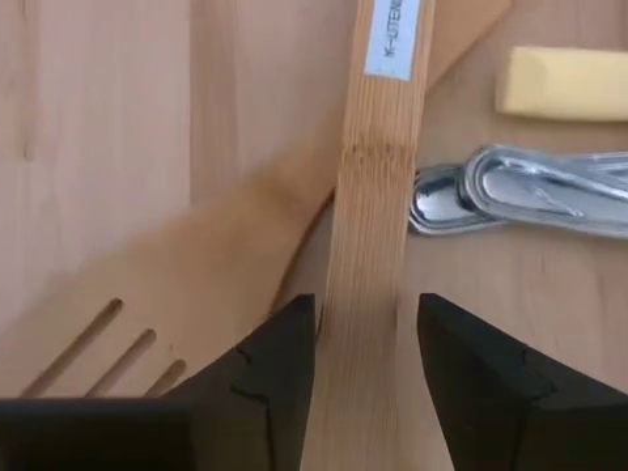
wrist camera vertical offset from the gripper's centerline to the slotted wooden spatula at pixel <141, 342>
(in m) Format: JSON Use signs: + is up.
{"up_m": -0.014}

left or right for the slotted wooden spatula at pixel <141, 342>
Format: JSON
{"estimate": "left"}

Given the gripper's current pointing direction, how far ahead of the fingertips is the slotted wooden spatula at pixel <141, 342> (m)? Format: JSON
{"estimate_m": 0.006}

